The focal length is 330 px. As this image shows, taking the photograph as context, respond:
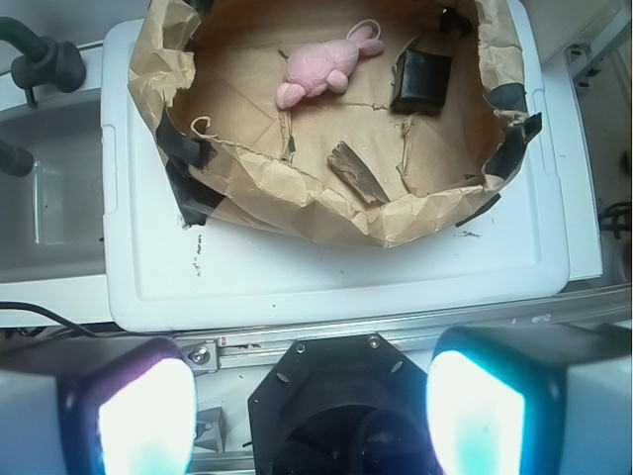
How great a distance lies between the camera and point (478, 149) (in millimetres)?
275

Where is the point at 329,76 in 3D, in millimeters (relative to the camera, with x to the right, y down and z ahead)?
(23, -135, 261)

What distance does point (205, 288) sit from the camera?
286 mm

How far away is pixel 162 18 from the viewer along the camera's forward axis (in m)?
0.192

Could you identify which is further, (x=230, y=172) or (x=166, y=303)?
(x=166, y=303)

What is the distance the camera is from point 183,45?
20.6cm

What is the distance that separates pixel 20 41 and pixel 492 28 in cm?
37.5

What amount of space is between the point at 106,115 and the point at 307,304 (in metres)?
0.258

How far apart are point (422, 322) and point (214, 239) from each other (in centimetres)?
19.7

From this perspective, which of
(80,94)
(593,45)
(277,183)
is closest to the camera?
(277,183)

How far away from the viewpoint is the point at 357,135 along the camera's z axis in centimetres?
29.4

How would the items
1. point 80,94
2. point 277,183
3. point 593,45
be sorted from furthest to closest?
point 80,94
point 593,45
point 277,183

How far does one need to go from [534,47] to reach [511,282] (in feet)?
0.741

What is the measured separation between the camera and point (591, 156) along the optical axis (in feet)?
0.946

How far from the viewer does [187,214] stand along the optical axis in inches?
11.36

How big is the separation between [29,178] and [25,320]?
14.3 cm

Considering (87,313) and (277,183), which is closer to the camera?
(277,183)

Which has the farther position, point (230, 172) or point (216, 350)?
point (216, 350)

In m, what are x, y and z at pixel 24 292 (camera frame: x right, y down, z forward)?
(-0.276, 0.050, 0.303)

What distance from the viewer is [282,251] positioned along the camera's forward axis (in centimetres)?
28.7

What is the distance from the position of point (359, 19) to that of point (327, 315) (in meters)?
0.272

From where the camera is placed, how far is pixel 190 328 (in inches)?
11.23

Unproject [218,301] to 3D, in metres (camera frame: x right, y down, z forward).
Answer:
(-0.073, 0.052, 0.285)
